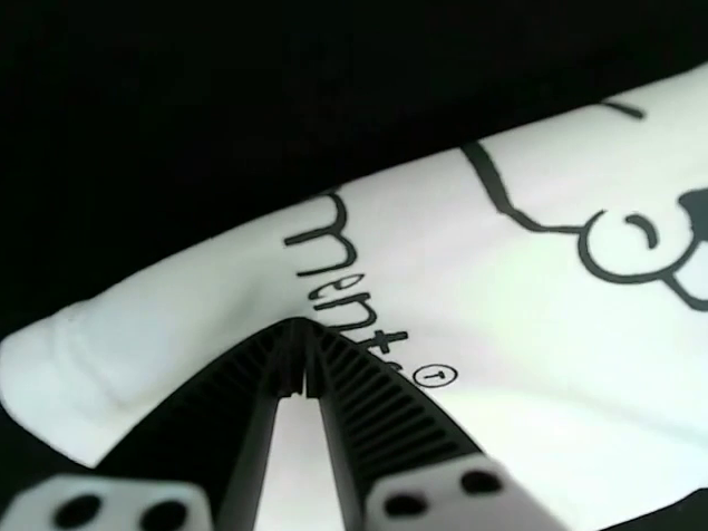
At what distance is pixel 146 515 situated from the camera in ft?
0.248

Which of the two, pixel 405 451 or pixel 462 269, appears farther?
pixel 462 269

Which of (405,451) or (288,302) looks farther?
(288,302)

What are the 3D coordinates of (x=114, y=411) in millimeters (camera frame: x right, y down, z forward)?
(-72, 43, 151)

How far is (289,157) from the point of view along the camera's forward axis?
0.393 feet

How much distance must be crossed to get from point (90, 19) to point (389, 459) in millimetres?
104

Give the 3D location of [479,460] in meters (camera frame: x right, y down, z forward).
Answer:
(0.022, 0.033, 0.089)

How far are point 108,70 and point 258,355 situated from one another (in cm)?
7.2

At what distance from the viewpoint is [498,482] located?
0.085 m

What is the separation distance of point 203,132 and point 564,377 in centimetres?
13.0

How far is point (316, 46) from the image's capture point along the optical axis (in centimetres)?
10.7

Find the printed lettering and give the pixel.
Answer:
[359, 298]

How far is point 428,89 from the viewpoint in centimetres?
11.4

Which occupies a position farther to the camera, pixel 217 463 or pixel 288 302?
pixel 288 302

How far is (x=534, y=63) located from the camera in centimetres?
11.2

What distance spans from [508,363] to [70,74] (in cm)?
14.1

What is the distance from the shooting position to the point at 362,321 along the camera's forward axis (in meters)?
0.150

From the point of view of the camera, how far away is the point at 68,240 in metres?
0.127
